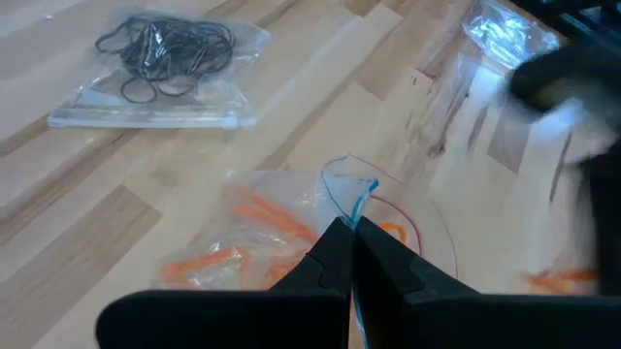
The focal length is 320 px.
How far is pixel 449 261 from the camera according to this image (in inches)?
11.40

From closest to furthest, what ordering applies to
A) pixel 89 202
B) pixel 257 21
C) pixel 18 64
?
1. pixel 89 202
2. pixel 18 64
3. pixel 257 21

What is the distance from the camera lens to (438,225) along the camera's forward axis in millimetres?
304

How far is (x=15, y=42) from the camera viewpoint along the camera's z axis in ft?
0.90

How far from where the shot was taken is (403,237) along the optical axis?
288 mm

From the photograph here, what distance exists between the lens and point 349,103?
34.4 cm

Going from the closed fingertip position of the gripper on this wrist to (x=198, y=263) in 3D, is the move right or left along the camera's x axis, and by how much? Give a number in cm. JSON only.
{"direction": "left", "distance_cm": 9.6}

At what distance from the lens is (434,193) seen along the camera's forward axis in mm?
319

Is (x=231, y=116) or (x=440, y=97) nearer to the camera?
(x=231, y=116)

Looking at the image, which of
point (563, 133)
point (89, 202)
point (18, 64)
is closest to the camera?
point (89, 202)

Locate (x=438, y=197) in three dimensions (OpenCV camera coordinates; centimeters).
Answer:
(12.7, 2.0, 31.9)

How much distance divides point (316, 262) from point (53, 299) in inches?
8.87

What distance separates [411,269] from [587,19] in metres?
0.73

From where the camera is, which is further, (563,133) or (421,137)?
(563,133)

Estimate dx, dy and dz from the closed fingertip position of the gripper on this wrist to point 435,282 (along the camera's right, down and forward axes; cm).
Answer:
(1.4, 0.2, -4.8)

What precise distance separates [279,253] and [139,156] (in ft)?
0.47

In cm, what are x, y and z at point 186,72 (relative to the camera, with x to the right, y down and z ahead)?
(-12.0, -10.0, 29.7)

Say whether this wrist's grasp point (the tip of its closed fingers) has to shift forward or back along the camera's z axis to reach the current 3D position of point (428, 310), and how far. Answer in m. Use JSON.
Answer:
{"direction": "back", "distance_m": 0.065}

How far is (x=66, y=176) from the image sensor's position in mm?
238

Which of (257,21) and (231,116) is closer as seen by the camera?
(231,116)

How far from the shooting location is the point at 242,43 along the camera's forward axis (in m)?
0.33

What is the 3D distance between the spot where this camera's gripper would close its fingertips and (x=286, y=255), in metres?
0.15

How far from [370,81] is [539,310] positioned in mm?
358

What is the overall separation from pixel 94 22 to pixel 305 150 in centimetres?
24.3

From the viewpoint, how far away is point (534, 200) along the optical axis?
35.0 centimetres

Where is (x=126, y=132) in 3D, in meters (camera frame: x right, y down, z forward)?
(-0.159, -0.038, 0.266)

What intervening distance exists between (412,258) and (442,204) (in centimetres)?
26.8
